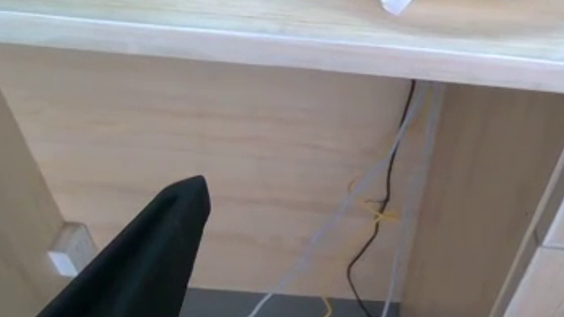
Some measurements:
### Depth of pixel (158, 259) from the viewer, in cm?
10.4 cm

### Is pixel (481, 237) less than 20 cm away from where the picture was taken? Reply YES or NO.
NO

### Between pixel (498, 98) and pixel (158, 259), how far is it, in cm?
45.2 cm

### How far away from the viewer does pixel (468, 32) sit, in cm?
28.5 cm

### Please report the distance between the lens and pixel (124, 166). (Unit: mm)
1089 mm

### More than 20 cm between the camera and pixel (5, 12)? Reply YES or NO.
YES

